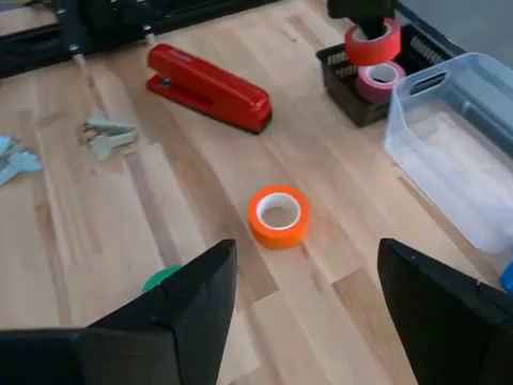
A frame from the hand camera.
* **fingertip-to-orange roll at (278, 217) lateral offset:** Left by 1.3 cm.
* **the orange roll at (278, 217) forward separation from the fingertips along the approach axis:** 24.1 cm.
